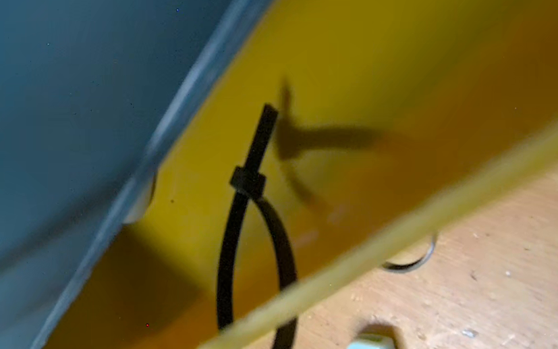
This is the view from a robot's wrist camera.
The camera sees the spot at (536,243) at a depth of 17.6 centimeters.
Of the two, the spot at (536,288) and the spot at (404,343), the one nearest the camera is the spot at (536,288).
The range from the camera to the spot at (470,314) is 19.3 centimeters.
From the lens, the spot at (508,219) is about 17.9 centimeters away.
